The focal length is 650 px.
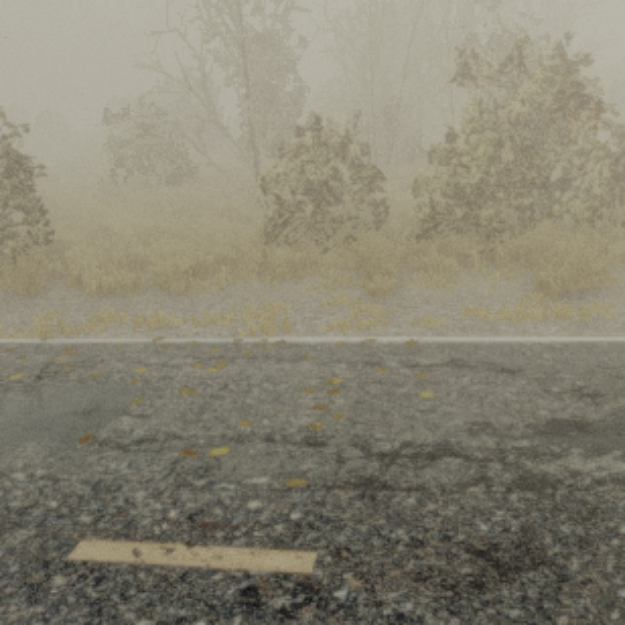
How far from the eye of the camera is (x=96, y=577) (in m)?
3.83

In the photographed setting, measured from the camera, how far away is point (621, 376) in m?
5.63

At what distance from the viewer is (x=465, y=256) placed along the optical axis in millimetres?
10710

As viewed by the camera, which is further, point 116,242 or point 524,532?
point 116,242

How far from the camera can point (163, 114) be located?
19.2 m

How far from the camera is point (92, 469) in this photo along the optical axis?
494 cm

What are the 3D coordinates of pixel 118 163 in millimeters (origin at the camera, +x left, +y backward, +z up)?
(5492, -18964, 4283)

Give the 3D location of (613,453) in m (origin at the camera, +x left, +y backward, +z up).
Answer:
(-2.13, -4.46, -0.99)

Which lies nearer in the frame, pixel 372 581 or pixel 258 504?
pixel 372 581

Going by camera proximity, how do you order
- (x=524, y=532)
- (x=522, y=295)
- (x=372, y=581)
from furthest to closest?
(x=522, y=295), (x=524, y=532), (x=372, y=581)

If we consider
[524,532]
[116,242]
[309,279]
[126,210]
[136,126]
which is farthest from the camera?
[136,126]

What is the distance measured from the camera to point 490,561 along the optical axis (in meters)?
3.59

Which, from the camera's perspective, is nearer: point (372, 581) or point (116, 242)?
point (372, 581)

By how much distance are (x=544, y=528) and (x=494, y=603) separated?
0.70 metres

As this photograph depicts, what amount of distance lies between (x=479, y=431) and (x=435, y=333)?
8.57ft

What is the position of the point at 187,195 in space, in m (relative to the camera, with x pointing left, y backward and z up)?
(2.95, -15.80, 2.81)

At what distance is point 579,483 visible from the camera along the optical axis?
4.17 meters

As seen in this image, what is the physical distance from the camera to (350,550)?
12.5 feet

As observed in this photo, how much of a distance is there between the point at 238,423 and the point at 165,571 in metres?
1.73

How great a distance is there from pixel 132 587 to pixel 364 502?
1.47 meters

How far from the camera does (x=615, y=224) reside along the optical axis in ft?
34.7

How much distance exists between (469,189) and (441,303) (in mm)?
2656

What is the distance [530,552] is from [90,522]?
2.76 meters
